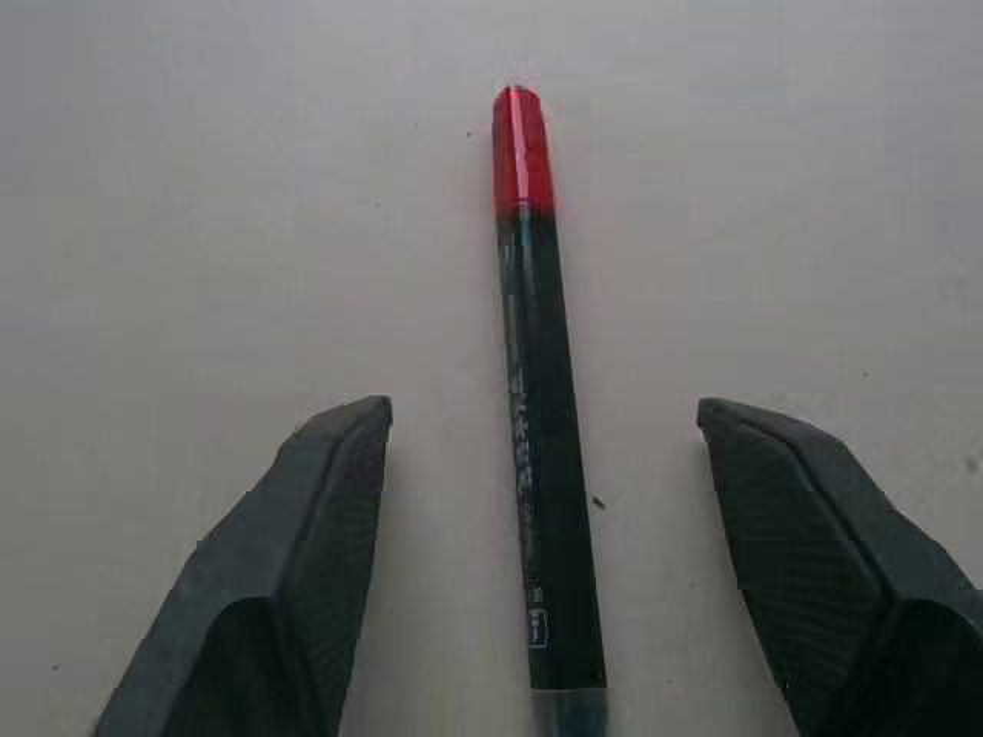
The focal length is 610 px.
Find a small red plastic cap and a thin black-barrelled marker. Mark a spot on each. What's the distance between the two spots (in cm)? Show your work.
Small red plastic cap: at (519, 148), depth ≈ 11.6 cm
Thin black-barrelled marker: at (539, 446), depth ≈ 9.6 cm
Difference across the image ≈ 5.5 cm
Depth difference = 11.6 − 9.6 = 2.0 cm
Total distance = √(difference across the image² + depth difference²) = √(5.5² + 2.0²) = 5.9 cm
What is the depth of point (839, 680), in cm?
6.5
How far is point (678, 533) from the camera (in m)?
0.100
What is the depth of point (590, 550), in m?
0.093
